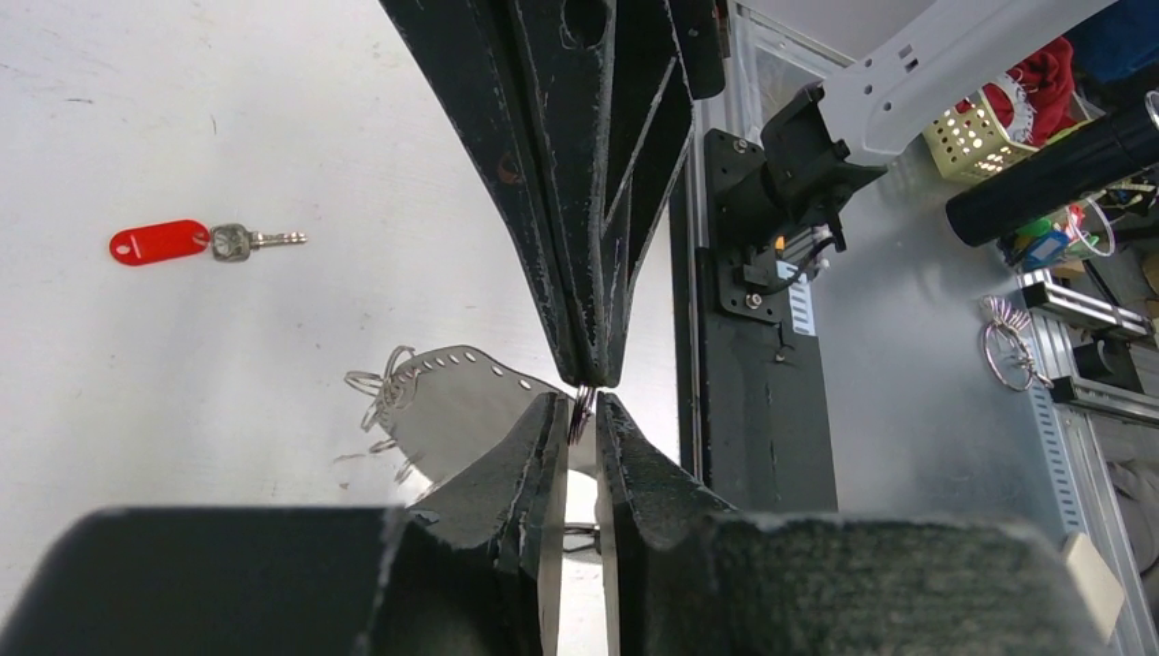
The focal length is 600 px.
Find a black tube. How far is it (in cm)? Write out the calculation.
Pixel: (1109, 151)
Opposite edges: (1048, 148), (1075, 198)
Size in pixels = sqrt((1075 - 1048)^2 + (198 - 148)^2) = 57 px
Actual size: about 6.2 cm
Depth = focal length * actual size / size in pixels = 600 * 6.2 / 57 = 65.3 cm
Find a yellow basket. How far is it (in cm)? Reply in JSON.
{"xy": [976, 151], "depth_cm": 72.5}
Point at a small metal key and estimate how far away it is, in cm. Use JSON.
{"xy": [235, 242], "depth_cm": 36.0}
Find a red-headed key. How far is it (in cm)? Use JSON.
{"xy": [146, 245], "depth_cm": 33.8}
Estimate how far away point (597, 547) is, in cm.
39.0
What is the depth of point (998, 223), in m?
0.70
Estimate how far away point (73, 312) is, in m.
0.31
